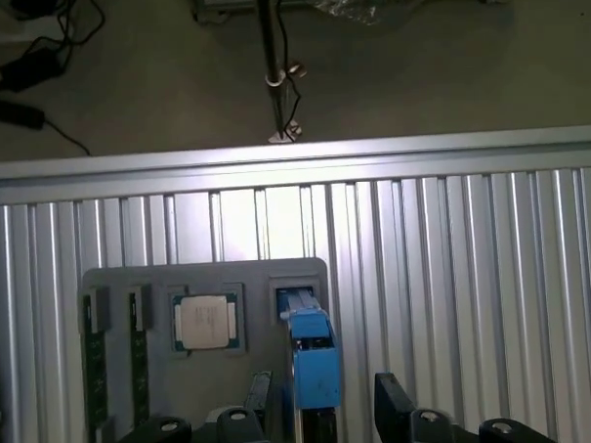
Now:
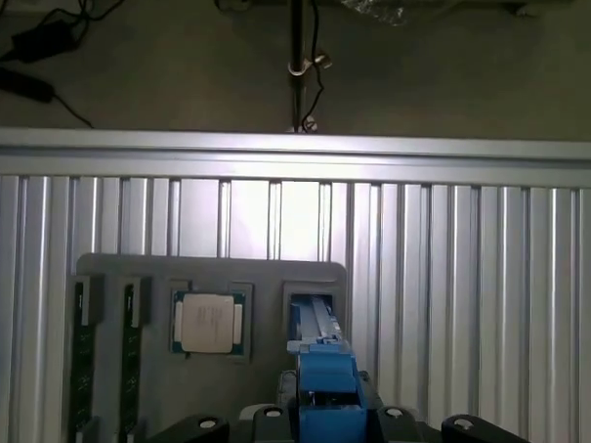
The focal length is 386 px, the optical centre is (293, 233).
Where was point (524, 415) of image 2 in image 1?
[502, 380]
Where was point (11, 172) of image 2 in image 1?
[18, 202]
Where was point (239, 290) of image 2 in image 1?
[231, 290]
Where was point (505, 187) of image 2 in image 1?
[468, 175]
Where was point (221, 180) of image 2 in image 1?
[210, 192]
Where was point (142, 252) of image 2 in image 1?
[144, 263]
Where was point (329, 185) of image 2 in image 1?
[309, 187]
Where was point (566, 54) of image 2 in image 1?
[537, 38]
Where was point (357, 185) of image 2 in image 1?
[333, 185]
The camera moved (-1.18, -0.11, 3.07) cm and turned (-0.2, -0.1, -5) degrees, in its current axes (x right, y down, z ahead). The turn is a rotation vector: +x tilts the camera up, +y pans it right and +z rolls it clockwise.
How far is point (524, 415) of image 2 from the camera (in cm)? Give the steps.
Same point in image 1: (502, 380)
Lens distortion: small
Corrected for the turn = (502, 380) rotated by (0.2, 0.1, 5) degrees = (489, 396)
Parallax in x = 489 - 524 = -35 px
Pixels from centre = 489 - 293 = 196 px
Depth = (focal length * move right - pixels from centre * move ahead) / parallax = (386 * (-1.18) - 196 * 3.07) / (-35) = (-455.48 - 601.72) / (-35) = -1057.2 / (-35) = 30.2 cm
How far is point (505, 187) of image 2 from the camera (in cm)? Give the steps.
Same point in image 1: (468, 175)
Lens distortion: small
Corrected for the turn = (468, 175) rotated by (0.2, 0.1, 5) degrees = (473, 189)
Parallax in x = 473 - 505 = -32 px
Pixels from centre = 473 - 293 = 180 px
Depth = (focal length * move right - pixels from centre * move ahead) / parallax = (386 * (-1.18) - 180 * 3.07) / (-32) = (-455.48 - 552.6) / (-32) = -1008.08 / (-32) = 31.5 cm
